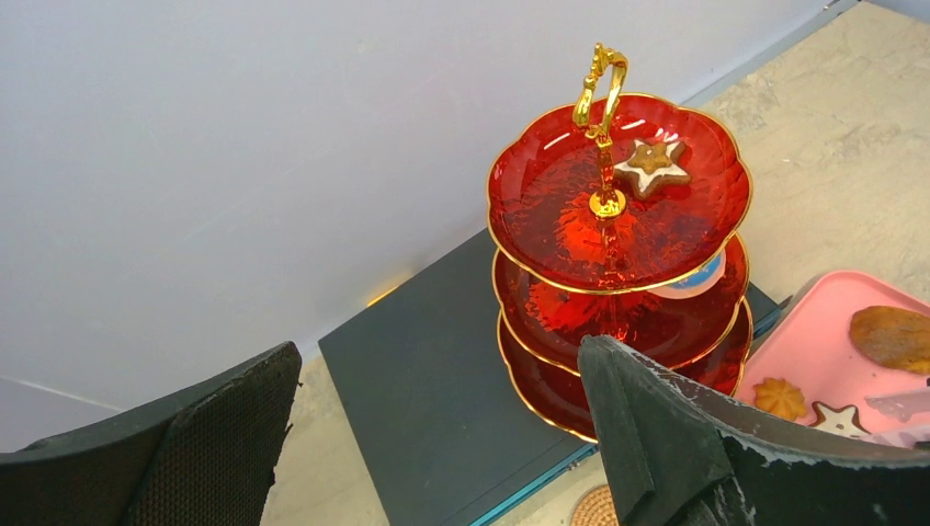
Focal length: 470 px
[request] For 'the gripper does not have the star-shaped pastry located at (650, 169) on its ___ side' to be inaccurate in the camera view, which word goes in the blank, right or left?
[reply] right
[request] If you stood opposite the camera facing the lens, which side is the star-shaped pastry on, left or right?
[reply] left
